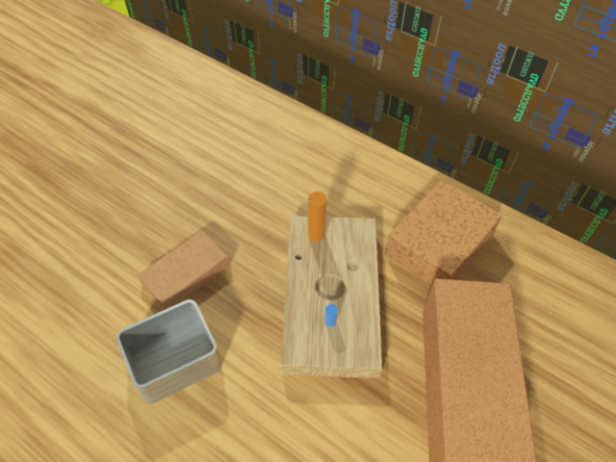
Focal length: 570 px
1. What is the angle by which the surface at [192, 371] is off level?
approximately 90 degrees
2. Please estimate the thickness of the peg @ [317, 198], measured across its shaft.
approximately 1.6cm
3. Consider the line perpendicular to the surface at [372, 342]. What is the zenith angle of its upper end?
approximately 0 degrees
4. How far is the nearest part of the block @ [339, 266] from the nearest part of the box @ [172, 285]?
approximately 5.3cm
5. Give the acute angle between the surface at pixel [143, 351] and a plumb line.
approximately 90 degrees
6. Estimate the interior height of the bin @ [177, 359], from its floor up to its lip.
approximately 3.4cm
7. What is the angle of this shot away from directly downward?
approximately 35 degrees
